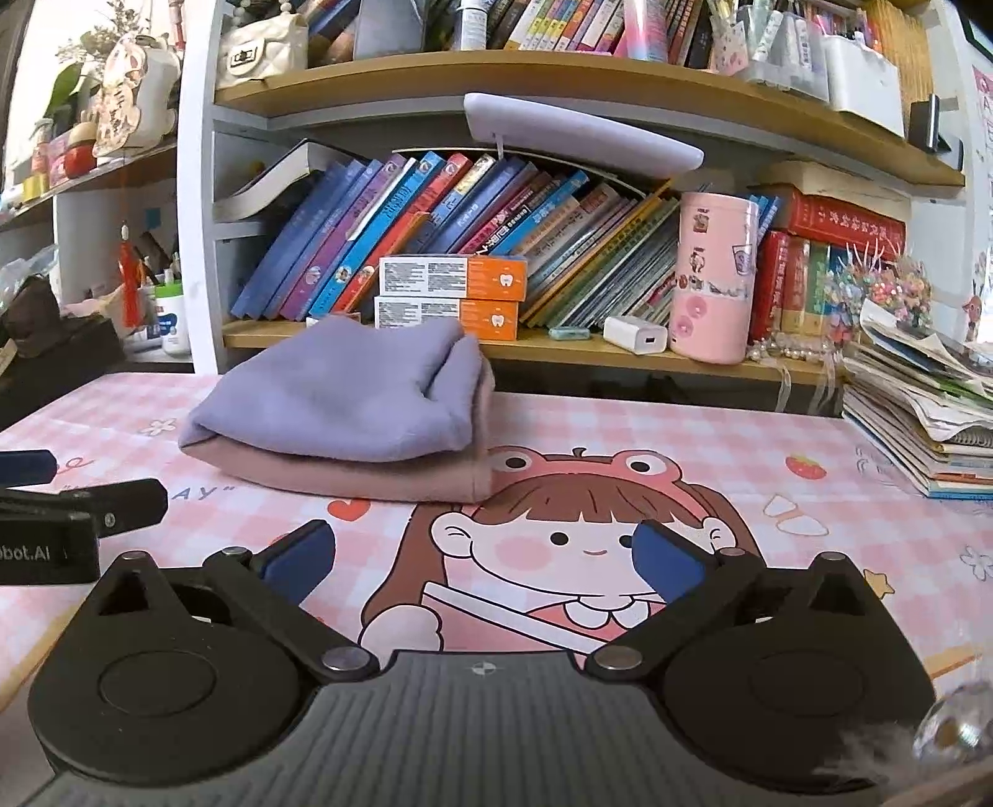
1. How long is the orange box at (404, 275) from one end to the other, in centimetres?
About 14.7 cm.
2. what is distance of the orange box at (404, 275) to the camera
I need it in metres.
About 0.441 m.
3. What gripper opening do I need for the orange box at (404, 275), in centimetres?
About 4.2 cm.
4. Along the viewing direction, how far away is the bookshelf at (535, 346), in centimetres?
About 44.4 cm.
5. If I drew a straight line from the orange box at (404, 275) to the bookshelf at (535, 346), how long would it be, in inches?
About 5.8 in.
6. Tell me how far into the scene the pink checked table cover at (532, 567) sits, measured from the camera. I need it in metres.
About 0.216 m.
